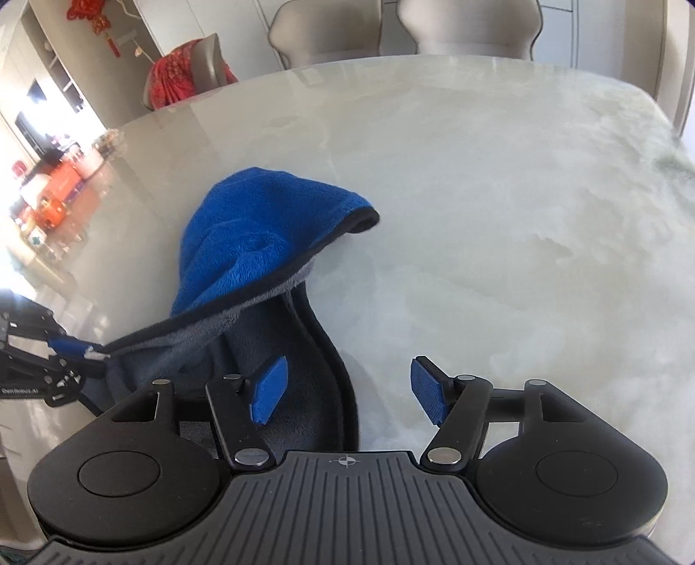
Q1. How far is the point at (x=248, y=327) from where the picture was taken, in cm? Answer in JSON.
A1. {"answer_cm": 19.0}

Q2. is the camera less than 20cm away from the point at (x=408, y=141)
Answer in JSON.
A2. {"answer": false}

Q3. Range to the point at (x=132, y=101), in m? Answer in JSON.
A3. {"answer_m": 2.145}

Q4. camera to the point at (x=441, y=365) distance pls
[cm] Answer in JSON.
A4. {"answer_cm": 16.7}

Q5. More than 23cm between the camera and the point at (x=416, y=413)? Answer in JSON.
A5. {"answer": false}

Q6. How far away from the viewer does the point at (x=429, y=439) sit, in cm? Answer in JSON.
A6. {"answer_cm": 14.7}

